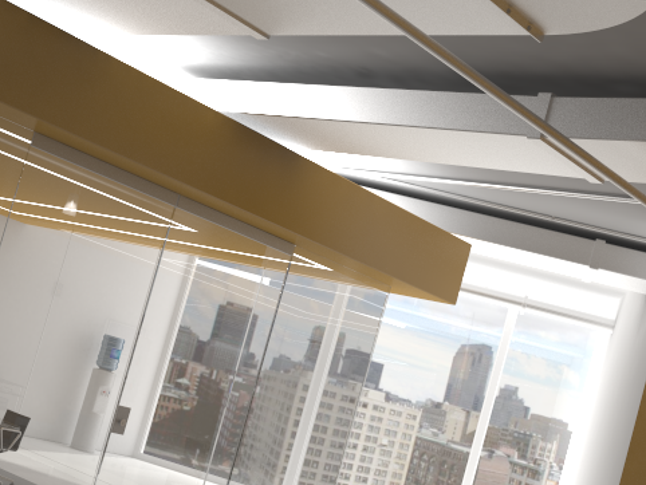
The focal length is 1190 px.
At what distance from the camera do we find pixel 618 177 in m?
8.13

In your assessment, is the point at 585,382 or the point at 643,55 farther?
the point at 585,382

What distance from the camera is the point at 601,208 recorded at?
12.4m

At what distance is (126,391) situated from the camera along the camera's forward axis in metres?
10.4

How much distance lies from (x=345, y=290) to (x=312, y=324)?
588 millimetres

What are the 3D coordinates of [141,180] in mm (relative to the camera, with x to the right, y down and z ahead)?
(-1575, -543, 10248)

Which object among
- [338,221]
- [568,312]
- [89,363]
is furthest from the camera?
[568,312]

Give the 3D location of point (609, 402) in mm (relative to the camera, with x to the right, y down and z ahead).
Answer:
(3553, 2011, 15317)

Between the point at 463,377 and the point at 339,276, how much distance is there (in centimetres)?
836

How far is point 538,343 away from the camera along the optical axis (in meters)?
20.3

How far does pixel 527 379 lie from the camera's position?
2025 centimetres

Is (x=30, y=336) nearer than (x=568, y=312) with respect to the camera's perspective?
Yes

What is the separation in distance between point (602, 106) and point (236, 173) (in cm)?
342

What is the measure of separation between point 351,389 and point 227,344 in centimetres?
210

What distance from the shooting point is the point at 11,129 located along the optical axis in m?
9.14

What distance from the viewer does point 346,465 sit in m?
20.4

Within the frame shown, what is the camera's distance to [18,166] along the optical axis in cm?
923

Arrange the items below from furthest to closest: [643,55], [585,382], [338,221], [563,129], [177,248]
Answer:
1. [585,382]
2. [338,221]
3. [177,248]
4. [563,129]
5. [643,55]

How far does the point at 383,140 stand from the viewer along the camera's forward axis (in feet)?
32.3

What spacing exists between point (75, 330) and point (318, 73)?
299cm

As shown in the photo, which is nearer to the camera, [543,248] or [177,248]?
[177,248]

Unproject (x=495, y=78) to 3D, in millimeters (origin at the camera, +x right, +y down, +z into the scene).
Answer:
(1263, -1214, 9074)

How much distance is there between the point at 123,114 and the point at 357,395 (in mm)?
4955
